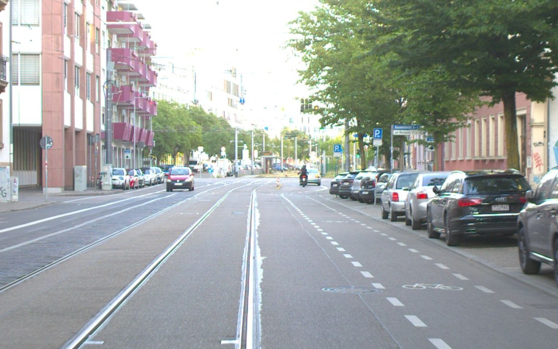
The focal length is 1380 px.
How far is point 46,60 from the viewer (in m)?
79.1

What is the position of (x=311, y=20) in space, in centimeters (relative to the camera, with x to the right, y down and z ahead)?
(154, -716, 6456)

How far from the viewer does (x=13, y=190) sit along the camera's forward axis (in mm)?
57301

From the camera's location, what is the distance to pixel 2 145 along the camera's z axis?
55.4 metres

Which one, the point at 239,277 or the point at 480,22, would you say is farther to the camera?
the point at 480,22

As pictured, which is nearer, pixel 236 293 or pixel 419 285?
pixel 236 293

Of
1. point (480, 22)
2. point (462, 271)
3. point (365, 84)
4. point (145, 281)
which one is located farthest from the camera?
point (365, 84)

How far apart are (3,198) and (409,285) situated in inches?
1240

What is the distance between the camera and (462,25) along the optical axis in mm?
31295

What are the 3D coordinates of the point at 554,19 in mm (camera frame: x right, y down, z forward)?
(5998, -3365, 30121)

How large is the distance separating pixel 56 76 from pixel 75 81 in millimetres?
1054

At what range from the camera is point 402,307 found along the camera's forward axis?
15.4 metres

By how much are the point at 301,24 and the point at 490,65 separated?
35.1 m

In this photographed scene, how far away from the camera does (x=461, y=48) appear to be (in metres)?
32.2

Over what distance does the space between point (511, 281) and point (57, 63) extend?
6208cm

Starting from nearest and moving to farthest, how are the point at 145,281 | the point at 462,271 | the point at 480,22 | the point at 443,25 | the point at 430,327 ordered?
1. the point at 430,327
2. the point at 145,281
3. the point at 462,271
4. the point at 480,22
5. the point at 443,25

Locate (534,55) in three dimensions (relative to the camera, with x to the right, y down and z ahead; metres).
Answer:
(5.79, -2.67, 31.29)

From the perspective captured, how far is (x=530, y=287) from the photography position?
61.6 ft

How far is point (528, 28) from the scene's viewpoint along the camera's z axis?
31.9m

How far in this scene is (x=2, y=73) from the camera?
177ft

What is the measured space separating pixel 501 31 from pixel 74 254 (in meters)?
9.74

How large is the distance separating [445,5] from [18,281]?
14.2m

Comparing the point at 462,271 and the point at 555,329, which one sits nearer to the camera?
the point at 555,329
